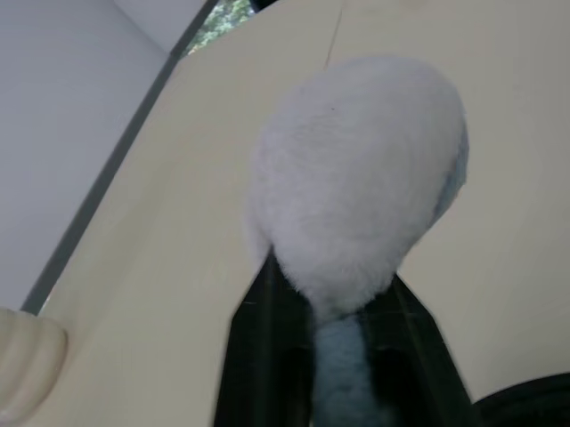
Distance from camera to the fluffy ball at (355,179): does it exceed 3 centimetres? yes
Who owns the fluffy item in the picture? I can't tell who owns it from a photo.
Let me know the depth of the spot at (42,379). 31.9 centimetres
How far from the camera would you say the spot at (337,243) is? 6.2 centimetres
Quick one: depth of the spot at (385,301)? 6.4 centimetres
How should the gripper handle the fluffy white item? It should hold it gently but firmly, since it looks soft and could slip or get squashed.
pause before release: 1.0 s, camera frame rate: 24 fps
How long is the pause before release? The pause before release is 1.0 s.
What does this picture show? A dark gripper holds a soft, fluffy white item with some light blue on it above a cream-coloured surface.
